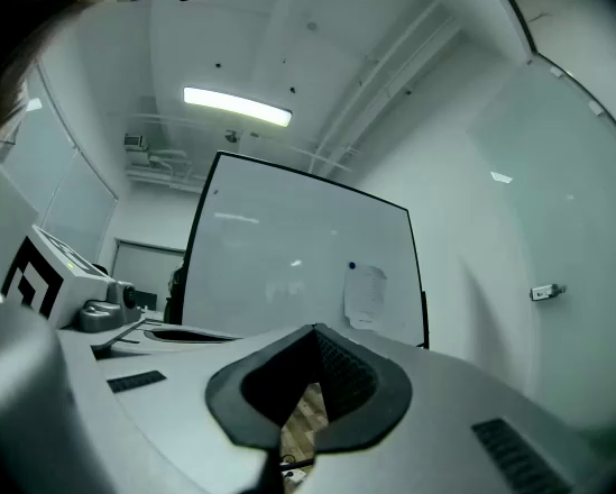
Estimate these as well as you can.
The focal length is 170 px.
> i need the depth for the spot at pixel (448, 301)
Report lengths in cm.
The depth is 107.2 cm.
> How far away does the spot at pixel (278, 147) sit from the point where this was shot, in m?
About 2.708 m from the camera.
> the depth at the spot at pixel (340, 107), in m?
Close to 1.954 m.
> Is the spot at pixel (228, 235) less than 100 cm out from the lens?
yep
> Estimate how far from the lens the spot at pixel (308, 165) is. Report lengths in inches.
121.8 in.
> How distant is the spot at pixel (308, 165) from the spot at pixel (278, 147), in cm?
approx 66.7 cm
